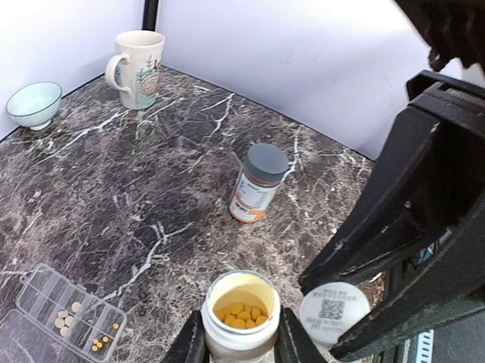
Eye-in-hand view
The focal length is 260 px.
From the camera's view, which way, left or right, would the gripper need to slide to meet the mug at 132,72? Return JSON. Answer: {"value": "left"}
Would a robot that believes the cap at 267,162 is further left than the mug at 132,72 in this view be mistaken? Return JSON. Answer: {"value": "yes"}
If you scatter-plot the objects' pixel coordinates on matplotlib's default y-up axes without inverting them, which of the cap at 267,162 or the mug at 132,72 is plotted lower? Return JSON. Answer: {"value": "the mug"}
